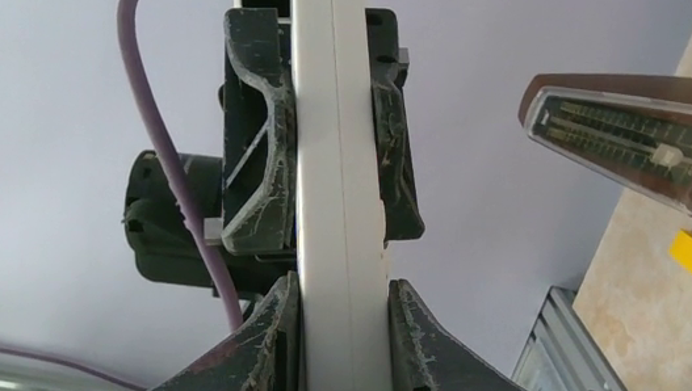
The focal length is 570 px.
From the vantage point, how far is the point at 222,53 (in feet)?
2.016

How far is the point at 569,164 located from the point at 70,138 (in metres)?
0.573

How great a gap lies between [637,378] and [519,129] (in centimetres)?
28.9

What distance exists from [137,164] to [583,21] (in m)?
0.501

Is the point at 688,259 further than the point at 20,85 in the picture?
No

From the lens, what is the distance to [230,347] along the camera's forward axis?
0.098m

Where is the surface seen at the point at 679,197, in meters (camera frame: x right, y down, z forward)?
(0.240, 0.001, 0.399)

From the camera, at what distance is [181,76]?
2.046 feet

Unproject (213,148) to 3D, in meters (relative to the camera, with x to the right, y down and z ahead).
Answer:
(-0.151, -0.053, 0.653)

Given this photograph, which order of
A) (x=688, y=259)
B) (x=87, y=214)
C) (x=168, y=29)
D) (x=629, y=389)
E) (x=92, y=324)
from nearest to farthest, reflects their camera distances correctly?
(x=688, y=259) < (x=629, y=389) < (x=168, y=29) < (x=87, y=214) < (x=92, y=324)

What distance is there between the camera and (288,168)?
0.479ft

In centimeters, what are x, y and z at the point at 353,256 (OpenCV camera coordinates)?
(0.2, 1.4, 12.7)

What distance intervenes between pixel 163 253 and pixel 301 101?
7.57 inches

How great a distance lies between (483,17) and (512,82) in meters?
0.078

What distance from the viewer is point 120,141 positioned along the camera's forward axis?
25.52 inches

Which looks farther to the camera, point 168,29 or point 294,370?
point 168,29

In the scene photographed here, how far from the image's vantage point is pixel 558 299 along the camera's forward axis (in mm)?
695

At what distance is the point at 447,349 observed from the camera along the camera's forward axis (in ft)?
0.315

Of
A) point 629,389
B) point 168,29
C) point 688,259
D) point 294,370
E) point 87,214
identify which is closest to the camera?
point 294,370

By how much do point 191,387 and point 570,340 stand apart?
64.9 cm

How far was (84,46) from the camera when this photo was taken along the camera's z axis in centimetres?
61.0

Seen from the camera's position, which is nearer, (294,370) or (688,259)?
(294,370)

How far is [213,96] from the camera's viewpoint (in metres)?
0.631
